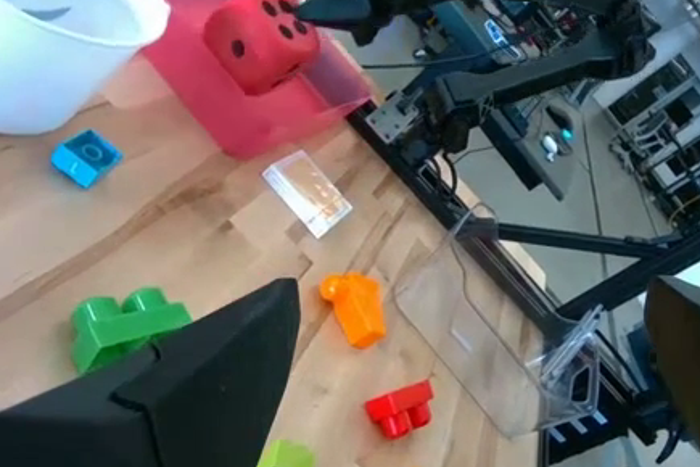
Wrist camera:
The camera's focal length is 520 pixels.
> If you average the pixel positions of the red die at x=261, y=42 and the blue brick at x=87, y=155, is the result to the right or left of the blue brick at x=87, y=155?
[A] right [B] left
A
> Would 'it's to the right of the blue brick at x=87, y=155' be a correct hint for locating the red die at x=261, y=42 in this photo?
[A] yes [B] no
A
